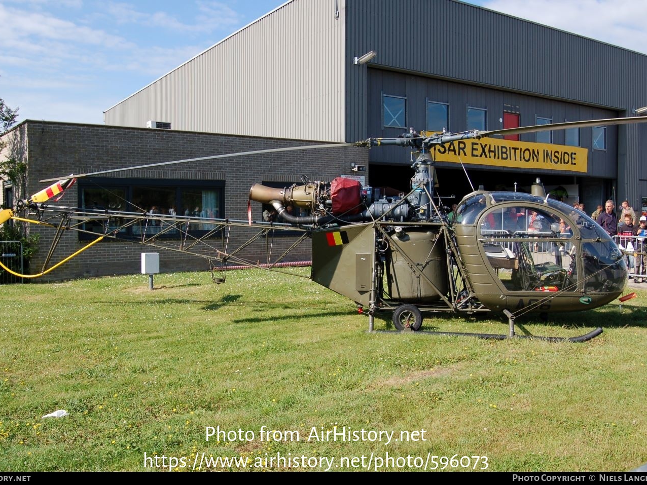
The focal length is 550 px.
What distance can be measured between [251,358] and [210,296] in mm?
4859

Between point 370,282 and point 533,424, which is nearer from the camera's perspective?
point 533,424

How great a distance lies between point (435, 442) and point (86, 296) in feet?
31.0

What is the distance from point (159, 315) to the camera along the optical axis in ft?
32.0

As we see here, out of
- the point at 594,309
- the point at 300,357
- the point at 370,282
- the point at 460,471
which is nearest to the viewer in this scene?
the point at 460,471

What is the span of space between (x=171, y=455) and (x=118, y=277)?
11204 mm

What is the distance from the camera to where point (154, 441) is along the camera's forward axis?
4590 millimetres

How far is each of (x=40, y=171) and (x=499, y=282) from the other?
39.6 feet

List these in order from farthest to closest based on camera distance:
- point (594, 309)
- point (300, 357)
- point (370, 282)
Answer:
point (594, 309)
point (370, 282)
point (300, 357)

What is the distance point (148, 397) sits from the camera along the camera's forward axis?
18.6 ft

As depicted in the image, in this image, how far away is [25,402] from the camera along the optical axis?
5548 mm

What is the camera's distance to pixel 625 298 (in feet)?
28.6

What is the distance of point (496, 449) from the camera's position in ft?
14.6

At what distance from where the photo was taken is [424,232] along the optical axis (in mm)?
8687

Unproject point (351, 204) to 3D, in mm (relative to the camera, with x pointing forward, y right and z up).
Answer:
(8859, 449, 600)

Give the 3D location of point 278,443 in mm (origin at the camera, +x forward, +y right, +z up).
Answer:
(4573, -376, -1661)

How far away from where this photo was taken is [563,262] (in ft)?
26.2

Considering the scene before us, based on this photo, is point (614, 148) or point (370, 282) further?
point (614, 148)

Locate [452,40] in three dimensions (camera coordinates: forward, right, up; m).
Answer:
(21.71, 5.02, 7.91)

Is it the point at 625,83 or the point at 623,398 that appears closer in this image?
the point at 623,398

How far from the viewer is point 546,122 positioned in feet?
83.0

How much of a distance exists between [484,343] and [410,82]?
15606mm

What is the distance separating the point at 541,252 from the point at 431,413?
383 centimetres
